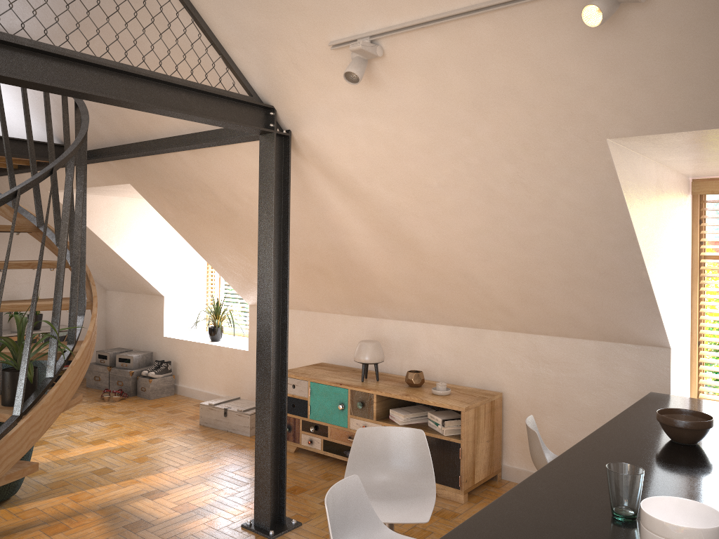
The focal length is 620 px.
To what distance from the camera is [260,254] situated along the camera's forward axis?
146 inches

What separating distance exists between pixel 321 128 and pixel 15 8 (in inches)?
84.6

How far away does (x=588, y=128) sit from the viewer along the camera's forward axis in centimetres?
282

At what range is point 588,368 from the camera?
4.19 m

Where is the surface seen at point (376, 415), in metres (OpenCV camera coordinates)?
(0.13, 1.26, 4.56)

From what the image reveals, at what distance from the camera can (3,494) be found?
397cm

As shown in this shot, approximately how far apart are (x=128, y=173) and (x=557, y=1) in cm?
380

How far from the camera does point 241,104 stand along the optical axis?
11.6 ft

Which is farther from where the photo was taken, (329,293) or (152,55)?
(329,293)

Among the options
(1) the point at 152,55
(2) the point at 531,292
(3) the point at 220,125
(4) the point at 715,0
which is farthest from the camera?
(2) the point at 531,292

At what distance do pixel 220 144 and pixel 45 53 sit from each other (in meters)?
1.52

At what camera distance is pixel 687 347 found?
4.26 meters

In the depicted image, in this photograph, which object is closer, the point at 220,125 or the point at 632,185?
the point at 632,185

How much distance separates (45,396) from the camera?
2.95 m

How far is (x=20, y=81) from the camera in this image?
256cm

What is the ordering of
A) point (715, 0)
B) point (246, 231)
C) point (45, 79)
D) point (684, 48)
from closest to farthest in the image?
point (715, 0)
point (684, 48)
point (45, 79)
point (246, 231)

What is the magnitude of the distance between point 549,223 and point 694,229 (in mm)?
1578

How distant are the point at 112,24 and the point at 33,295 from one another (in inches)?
66.8

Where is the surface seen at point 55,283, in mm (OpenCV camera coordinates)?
(-1536, 203, 3147)

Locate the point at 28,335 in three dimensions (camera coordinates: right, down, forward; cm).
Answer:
(-155, 43, 292)

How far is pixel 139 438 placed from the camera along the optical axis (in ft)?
17.6

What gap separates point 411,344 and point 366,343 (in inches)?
17.8

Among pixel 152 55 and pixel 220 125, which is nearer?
pixel 220 125
